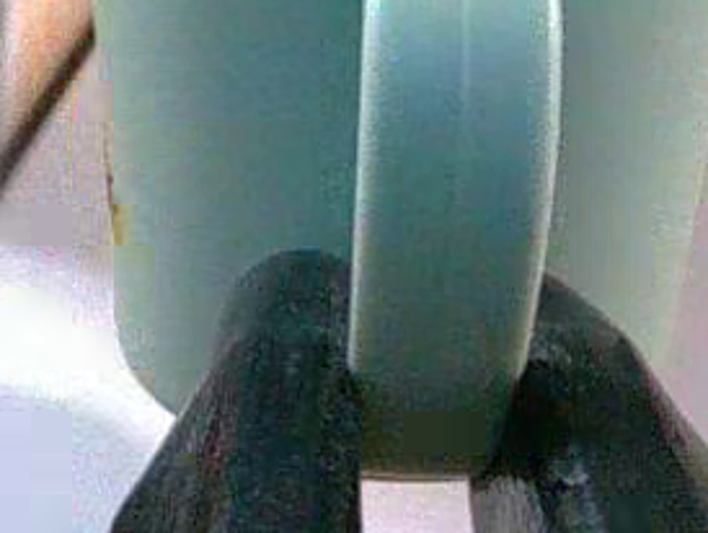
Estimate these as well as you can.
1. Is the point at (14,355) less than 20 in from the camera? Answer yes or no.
yes
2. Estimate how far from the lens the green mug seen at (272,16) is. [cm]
9.7 cm
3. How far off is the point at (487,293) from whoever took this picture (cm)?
7.1 cm
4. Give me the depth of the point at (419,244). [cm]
6.9 cm
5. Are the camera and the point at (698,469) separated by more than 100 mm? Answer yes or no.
no
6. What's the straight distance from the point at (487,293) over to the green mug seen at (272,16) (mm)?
40 mm
